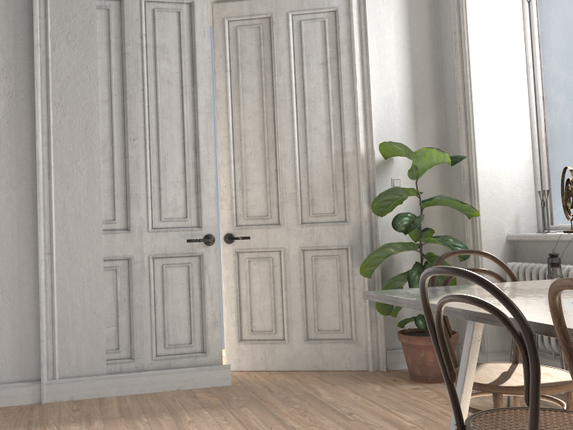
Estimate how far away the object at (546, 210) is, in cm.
436.3
